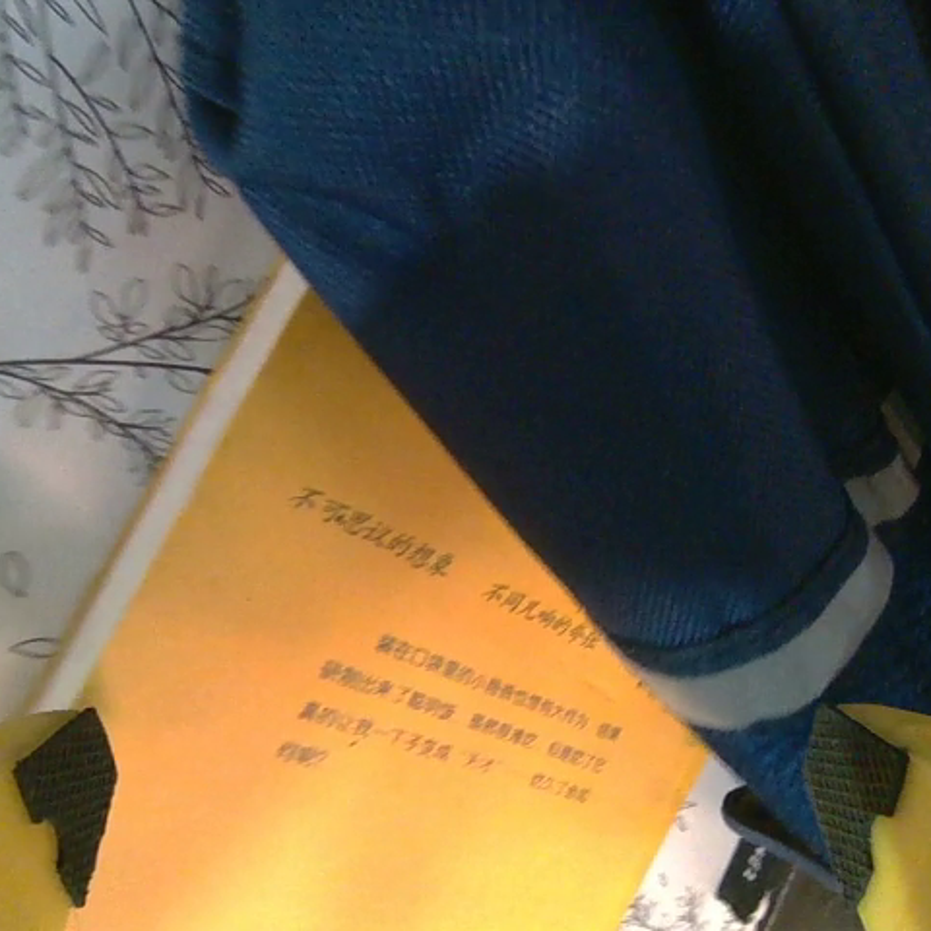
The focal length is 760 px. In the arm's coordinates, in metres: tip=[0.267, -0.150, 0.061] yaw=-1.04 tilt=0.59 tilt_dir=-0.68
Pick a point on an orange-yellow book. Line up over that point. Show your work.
Orange-yellow book: pixel (402, 660)
Where the gripper would land: (349, 639)
Offset right in the picture ≈ 0.009 m
Offset up in the picture ≈ -0.006 m
Picture right, in the arm's axes = (cos(yaw), sin(yaw)) = (cos(-1.04), sin(-1.04)) = (0.506, -0.862)
Picture up, in the arm's axes = (-sin(yaw), cos(yaw)) = (0.862, 0.506)
Move = offset right × picture right + offset up × picture up = 0.009 × (0.506, -0.862) + (-0.006) × (0.862, 0.506) = (-0.001, -0.011) m
Goal = tip + move = (0.267, -0.150) + (-0.001, -0.011) = (0.266, -0.161) m
Distance to move = √((-0.001)² + (-0.011)²) = 0.011 m
Lined up before moving (within 0.02 m)? 0.011 < 0.02, so yes
